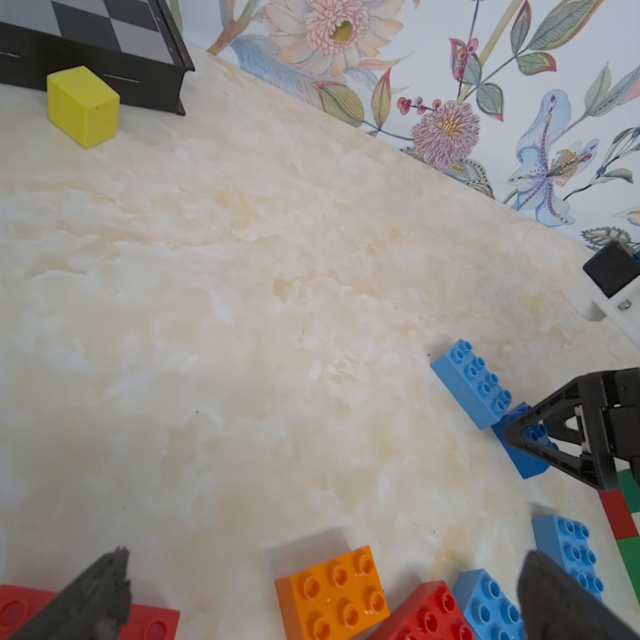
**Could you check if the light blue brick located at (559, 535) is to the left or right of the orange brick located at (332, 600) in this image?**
right

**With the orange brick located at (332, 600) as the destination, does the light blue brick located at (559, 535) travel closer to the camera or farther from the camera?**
closer

